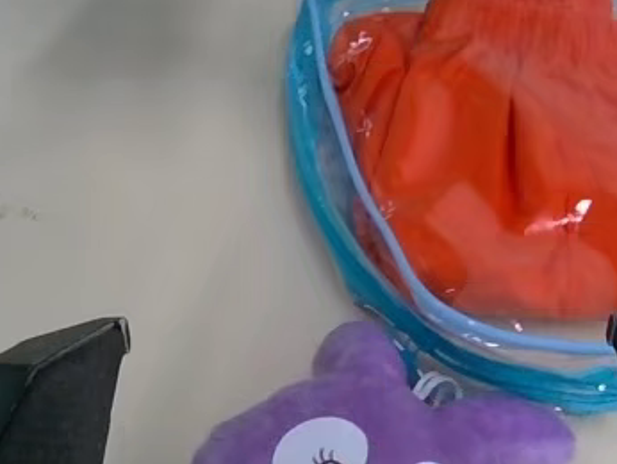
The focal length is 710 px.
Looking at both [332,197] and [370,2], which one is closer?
[332,197]

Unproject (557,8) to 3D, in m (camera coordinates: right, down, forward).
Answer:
(0.114, -0.103, 0.323)

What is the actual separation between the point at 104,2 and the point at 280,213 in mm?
191

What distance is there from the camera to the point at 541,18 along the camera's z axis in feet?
1.05

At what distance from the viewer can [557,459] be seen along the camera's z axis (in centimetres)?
20.4

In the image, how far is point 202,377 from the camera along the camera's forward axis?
23.9 cm

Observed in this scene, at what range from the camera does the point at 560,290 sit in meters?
0.24

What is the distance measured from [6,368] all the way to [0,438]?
0.47 inches

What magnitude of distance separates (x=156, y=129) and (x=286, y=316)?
0.12 metres

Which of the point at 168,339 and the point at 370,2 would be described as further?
the point at 370,2

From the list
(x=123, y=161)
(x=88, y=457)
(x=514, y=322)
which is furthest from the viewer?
(x=123, y=161)

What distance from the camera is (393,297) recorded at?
0.23 meters

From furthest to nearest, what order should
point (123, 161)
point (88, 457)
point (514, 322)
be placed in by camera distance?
1. point (123, 161)
2. point (514, 322)
3. point (88, 457)

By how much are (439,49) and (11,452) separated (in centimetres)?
27.3

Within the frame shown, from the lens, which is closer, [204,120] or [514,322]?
[514,322]

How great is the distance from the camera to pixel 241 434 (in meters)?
0.19

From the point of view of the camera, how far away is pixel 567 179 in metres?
0.26

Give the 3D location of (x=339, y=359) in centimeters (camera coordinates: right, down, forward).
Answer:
(0.9, 3.7, 20.3)

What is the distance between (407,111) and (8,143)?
17.9cm

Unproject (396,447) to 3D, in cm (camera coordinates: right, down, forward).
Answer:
(2.3, 5.6, 17.9)

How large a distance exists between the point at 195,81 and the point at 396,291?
0.550ft

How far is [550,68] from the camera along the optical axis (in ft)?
0.98

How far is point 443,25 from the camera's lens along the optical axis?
0.32 meters
